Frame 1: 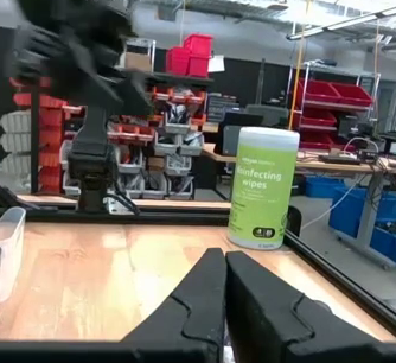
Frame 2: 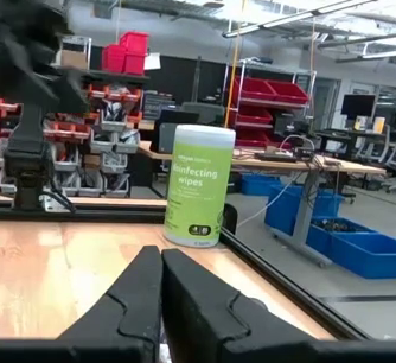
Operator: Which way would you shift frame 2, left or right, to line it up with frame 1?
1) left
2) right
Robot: 2) right
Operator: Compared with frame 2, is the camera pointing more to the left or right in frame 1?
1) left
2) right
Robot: 1) left
